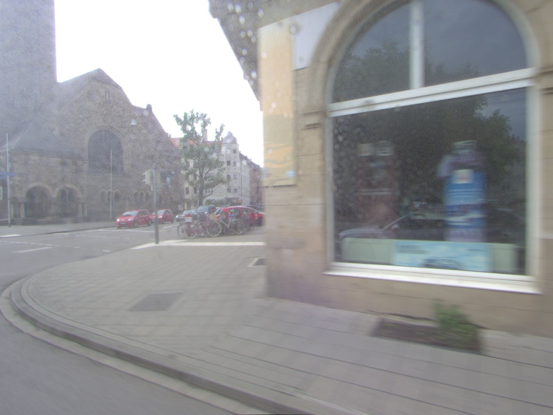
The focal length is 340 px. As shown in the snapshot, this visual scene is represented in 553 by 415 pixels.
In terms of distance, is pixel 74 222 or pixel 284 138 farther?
pixel 74 222

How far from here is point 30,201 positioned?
3810cm

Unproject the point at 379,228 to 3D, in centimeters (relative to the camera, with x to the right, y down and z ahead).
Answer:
(146, 29, 479)

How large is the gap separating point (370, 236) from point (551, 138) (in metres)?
2.27

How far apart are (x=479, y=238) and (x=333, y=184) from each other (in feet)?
6.22

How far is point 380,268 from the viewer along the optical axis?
4.36m

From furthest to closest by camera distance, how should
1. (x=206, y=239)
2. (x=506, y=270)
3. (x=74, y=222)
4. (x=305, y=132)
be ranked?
(x=74, y=222)
(x=206, y=239)
(x=305, y=132)
(x=506, y=270)

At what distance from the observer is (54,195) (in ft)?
113

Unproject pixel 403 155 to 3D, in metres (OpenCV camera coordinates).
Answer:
(5.50, -2.14, 14.81)

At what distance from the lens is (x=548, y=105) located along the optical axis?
11.0ft

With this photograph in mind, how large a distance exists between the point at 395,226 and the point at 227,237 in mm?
10761

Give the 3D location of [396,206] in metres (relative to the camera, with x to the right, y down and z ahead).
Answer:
(1.67, -0.01, 4.74)

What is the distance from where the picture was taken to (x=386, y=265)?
179 inches

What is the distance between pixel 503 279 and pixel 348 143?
11851 mm

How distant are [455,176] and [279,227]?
2.31 m

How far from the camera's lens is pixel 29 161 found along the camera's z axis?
32528 mm

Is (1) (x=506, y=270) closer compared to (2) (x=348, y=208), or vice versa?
(1) (x=506, y=270)

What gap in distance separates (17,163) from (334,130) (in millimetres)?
36862

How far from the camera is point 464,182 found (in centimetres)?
394

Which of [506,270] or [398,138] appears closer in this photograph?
[506,270]

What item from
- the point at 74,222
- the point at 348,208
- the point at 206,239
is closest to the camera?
the point at 348,208

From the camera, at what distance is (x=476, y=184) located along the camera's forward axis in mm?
4006

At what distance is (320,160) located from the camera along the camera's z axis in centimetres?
451
